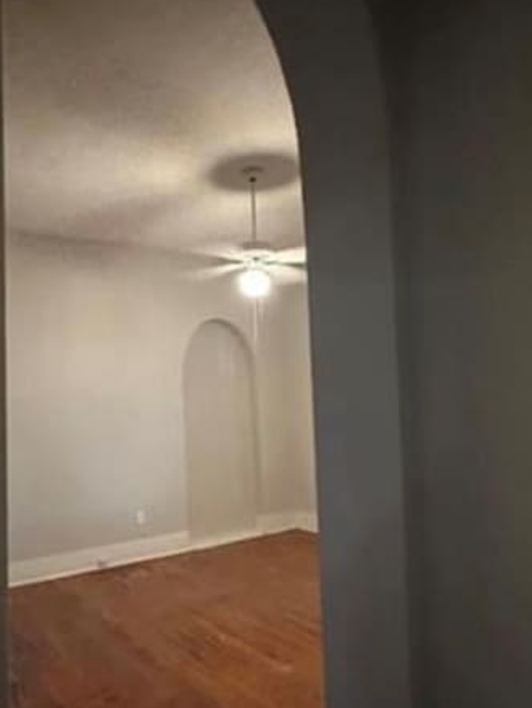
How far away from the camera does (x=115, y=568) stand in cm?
500

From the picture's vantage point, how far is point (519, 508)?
2.22 feet

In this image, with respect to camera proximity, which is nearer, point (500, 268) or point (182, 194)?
point (500, 268)

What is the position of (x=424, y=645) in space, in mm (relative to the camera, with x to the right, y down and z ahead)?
(189, 355, 733)

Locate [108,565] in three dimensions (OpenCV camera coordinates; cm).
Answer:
(-138, 186, 506)

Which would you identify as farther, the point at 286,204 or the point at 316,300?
the point at 286,204

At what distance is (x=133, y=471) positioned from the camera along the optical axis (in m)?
5.35

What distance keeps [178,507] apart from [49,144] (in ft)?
12.0

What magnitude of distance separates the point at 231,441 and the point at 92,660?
3306 mm

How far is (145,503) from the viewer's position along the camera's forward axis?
543cm

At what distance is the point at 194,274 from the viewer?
5.60 m

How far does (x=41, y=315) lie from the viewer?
474cm

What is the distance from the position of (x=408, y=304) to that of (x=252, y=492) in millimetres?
5796

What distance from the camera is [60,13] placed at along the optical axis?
2.12 meters

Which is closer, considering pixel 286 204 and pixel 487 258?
pixel 487 258

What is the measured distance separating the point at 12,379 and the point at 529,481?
15.0 ft

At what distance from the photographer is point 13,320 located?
15.1ft

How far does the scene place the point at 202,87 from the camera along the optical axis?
8.93ft

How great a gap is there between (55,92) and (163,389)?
3.28 metres

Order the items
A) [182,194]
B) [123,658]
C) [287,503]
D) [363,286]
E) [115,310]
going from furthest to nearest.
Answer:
[287,503]
[115,310]
[182,194]
[123,658]
[363,286]

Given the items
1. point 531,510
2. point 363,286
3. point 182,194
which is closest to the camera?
point 531,510

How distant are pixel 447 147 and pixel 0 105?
4.17ft

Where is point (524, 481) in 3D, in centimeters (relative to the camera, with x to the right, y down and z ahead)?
(27, 14, 67)
